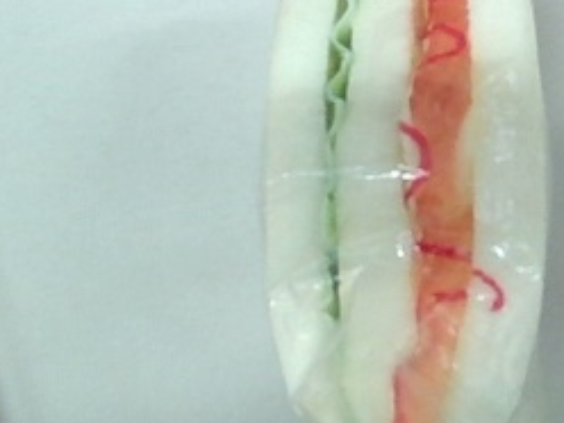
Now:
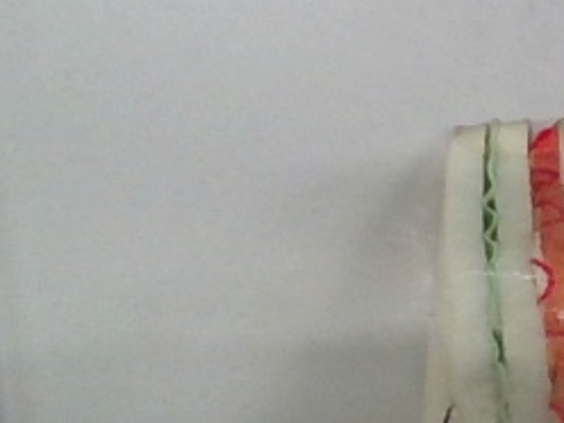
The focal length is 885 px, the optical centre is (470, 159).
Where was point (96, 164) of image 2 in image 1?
[66, 127]
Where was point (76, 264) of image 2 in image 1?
[60, 240]
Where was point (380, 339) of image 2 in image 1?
hidden
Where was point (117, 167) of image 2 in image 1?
[88, 127]
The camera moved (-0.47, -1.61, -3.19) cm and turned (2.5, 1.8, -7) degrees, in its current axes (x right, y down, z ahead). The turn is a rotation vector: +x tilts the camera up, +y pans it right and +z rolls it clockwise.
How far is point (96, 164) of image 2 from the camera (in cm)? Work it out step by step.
Same point in image 1: (66, 127)
Lens distortion: small
Corrected for the turn = (66, 127) rotated by (-2.5, -1.8, 7) degrees = (37, 114)
Disparity in x = 37 - 96 = -59 px
Pixels from centre = 37 - 470 = -433 px
Depth = (focal length * move right - pixels from centre * move ahead) / disparity = (885 * (-0.47) - (-433) * (-3.19)) / (-59) = (-415.95 - 1381.27) / (-59) = -1797.22 / (-59) = 30.5 cm
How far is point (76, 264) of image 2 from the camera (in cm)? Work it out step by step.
Same point in image 1: (60, 240)
Lens distortion: small
Corrected for the turn = (60, 240) rotated by (-2.5, -1.8, 7) degrees = (15, 227)
Disparity in x = 15 - 76 = -61 px
Pixels from centre = 15 - 470 = -455 px
Depth = (focal length * move right - pixels from centre * move ahead) / disparity = (885 * (-0.47) - (-455) * (-3.19)) / (-61) = (-415.95 - 1451.45) / (-61) = -1867.4 / (-61) = 30.6 cm
